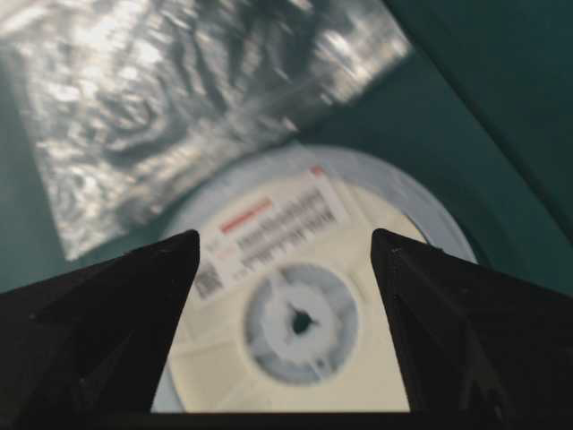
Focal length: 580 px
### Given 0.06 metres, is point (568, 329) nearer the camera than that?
No

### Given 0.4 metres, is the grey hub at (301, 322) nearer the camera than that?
Yes

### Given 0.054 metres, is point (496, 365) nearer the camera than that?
No

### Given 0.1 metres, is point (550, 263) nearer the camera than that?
No

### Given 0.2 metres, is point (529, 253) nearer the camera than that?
No

